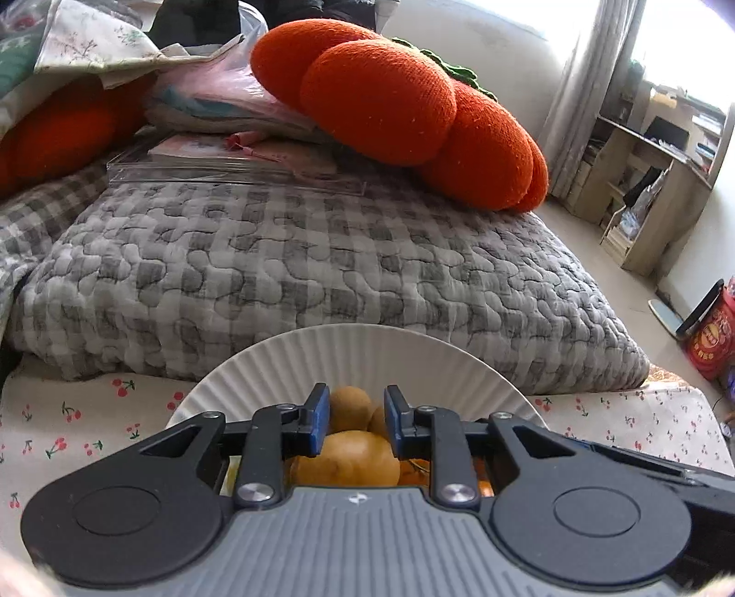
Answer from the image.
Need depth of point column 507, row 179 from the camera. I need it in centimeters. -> 26.7
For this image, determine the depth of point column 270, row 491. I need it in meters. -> 0.061
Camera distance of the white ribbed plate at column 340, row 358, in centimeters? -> 19.4
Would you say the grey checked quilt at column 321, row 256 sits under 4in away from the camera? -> No.
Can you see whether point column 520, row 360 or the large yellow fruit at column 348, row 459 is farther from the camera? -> point column 520, row 360
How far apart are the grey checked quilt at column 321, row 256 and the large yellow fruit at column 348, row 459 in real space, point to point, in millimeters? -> 128
